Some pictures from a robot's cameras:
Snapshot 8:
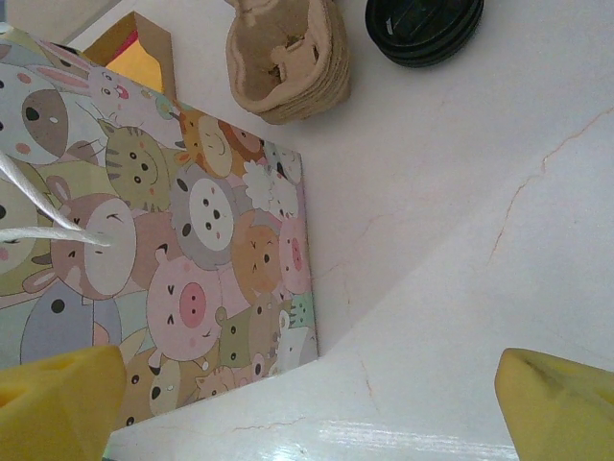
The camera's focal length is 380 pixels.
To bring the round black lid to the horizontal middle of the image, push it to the left.
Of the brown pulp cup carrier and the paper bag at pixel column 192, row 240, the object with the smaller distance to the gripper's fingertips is the paper bag.
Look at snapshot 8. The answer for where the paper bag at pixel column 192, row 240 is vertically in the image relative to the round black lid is down.
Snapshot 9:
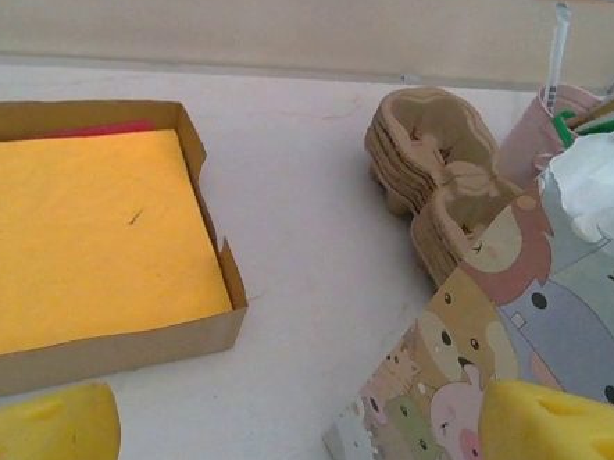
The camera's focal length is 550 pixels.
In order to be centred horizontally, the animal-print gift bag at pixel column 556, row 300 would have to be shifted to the left.
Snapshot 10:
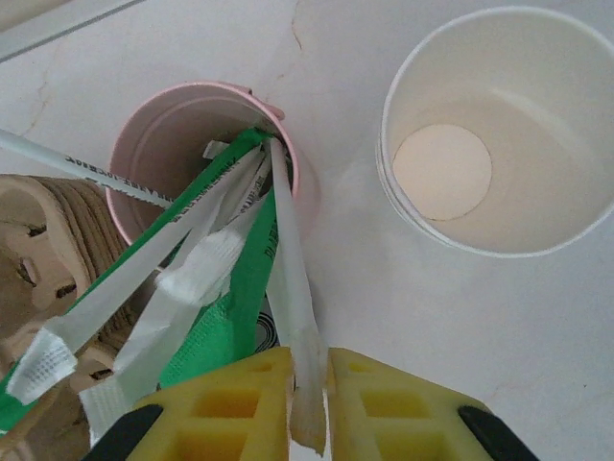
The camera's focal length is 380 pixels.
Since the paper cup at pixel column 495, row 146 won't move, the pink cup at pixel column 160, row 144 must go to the right in the image to meet it.
